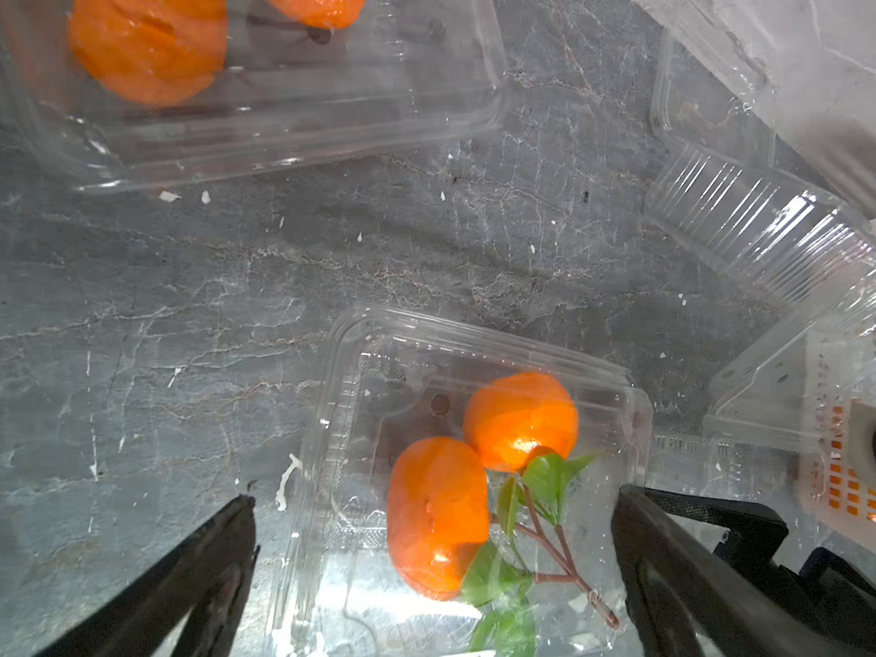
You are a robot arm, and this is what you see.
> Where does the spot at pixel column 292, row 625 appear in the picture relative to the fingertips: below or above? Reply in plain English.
The spot at pixel column 292, row 625 appears below the fingertips in the picture.
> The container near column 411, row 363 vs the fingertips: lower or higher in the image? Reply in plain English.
The container near column 411, row 363 is higher in the image.
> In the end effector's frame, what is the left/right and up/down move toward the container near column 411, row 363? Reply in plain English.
Move the gripper 0.014 m left and 0.030 m down.
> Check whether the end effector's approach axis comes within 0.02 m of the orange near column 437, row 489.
no
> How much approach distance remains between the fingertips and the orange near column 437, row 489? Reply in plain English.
That'd be 0.051 m.
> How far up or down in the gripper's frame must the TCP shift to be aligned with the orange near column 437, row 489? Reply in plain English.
The up/down offset of the orange near column 437, row 489 from the tool axis, in the gripper's frame, is 0.050 m down.
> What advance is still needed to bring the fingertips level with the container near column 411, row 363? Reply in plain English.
Estimated 0.113 m.
